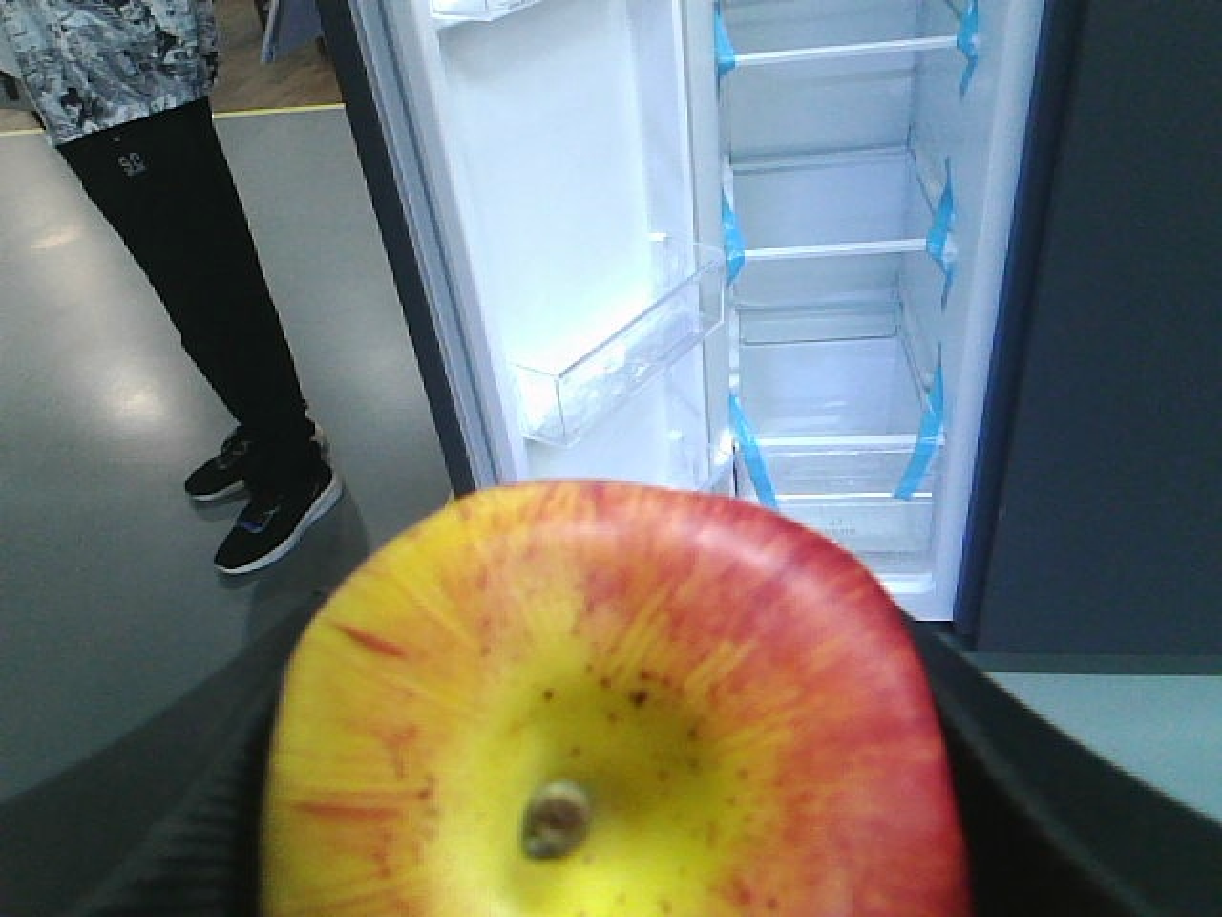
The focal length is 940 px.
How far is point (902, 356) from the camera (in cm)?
154.8
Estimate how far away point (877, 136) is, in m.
1.480
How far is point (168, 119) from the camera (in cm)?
140.8
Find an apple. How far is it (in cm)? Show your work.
Position in the image: (611, 717)
Endpoints: (281, 699), (930, 699)
Span in the image = 930 − 281 = 649 px
Physical span ≈ 5.9 cm
Distance from the camera = focal length × physical span / span in the image = 940 × 5.9 / 649 = 8.5 cm
